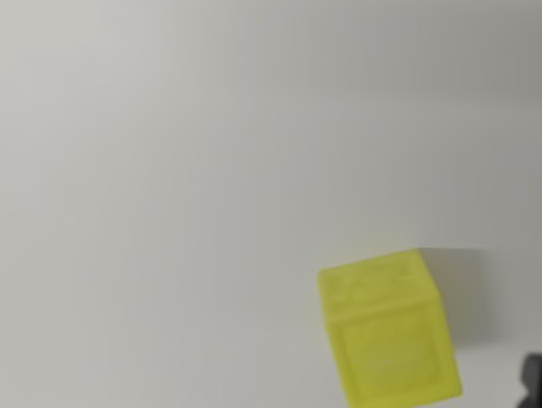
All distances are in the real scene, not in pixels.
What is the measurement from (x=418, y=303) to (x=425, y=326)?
0.039 feet

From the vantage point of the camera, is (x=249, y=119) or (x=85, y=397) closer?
(x=249, y=119)

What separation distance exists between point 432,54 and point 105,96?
0.528ft

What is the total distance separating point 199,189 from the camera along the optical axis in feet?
1.15

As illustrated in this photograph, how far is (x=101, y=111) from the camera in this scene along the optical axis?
338 millimetres

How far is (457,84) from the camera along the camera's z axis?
1.089ft

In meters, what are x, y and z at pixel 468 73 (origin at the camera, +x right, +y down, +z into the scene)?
(0.095, -0.063, 0.330)

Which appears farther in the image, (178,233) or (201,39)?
(178,233)

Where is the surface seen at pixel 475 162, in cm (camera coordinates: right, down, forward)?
(10.2, -2.1, 34.4)

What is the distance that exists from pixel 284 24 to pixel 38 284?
0.622 feet

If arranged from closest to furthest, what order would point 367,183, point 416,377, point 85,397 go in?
1. point 416,377
2. point 367,183
3. point 85,397

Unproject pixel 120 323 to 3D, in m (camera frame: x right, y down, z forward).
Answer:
(-0.083, 0.066, 0.374)

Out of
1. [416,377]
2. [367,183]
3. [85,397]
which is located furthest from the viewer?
[85,397]

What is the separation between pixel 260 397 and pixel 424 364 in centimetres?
10.7

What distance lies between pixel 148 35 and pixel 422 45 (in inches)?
5.19

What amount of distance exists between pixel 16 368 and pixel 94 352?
0.150ft

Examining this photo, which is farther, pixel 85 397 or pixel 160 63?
pixel 85 397

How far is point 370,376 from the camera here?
0.32 metres

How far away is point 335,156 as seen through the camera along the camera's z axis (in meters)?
0.34

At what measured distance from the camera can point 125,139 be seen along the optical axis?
0.34m

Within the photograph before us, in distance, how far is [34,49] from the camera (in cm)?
32.9

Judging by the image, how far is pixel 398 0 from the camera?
320 mm

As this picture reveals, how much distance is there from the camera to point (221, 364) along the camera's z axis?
1.251 ft
